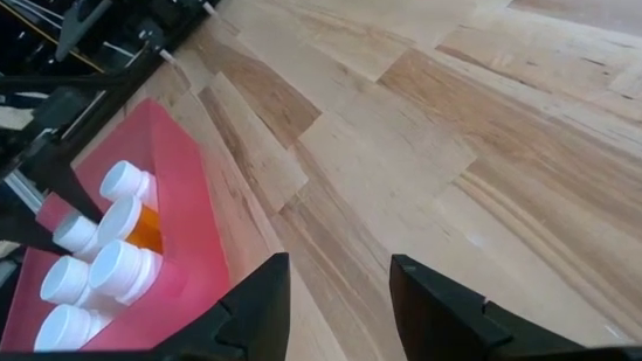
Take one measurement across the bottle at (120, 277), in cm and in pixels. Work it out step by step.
True size ~ 3.6 cm
Edge pixels: (112, 296), (136, 246)
Size in pixels = sqrt((136 - 112)**2 + (296 - 246)**2) = 55 px
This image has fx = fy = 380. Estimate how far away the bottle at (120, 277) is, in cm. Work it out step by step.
Depth = focal length * true size / size in pixels = 380 * 3.6 / 55 = 24.9 cm
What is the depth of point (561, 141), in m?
0.191
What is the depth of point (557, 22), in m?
0.228
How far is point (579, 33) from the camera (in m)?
0.216
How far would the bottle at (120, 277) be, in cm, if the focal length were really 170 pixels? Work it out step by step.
Depth = focal length * true size / size in pixels = 170 * 3.6 / 55 = 11.1 cm
